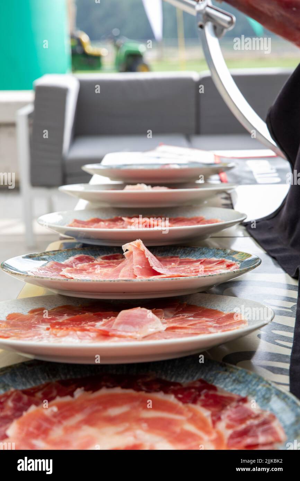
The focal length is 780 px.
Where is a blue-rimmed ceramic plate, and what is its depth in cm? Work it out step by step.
Position in the image: (139, 229)
Edges: (42, 225), (244, 219)
Span in the image = sqrt((244 - 42)^2 + (225 - 219)^2) = 202 px
True span: about 24.5 cm
Depth = focal length * true span / span in the image = 780 * 24.5 / 202 = 94.6 cm
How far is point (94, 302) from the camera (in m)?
0.884
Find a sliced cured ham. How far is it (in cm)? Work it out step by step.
Position in the image: (133, 265)
Edges: (30, 272), (238, 263)
Span in the image = sqrt((238 - 30)^2 + (272 - 263)^2) = 208 px
True span: about 23.8 cm
Depth = focal length * true span / span in the image = 780 * 23.8 / 208 = 89.2 cm
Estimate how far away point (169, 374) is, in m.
0.838
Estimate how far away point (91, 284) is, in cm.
86.3
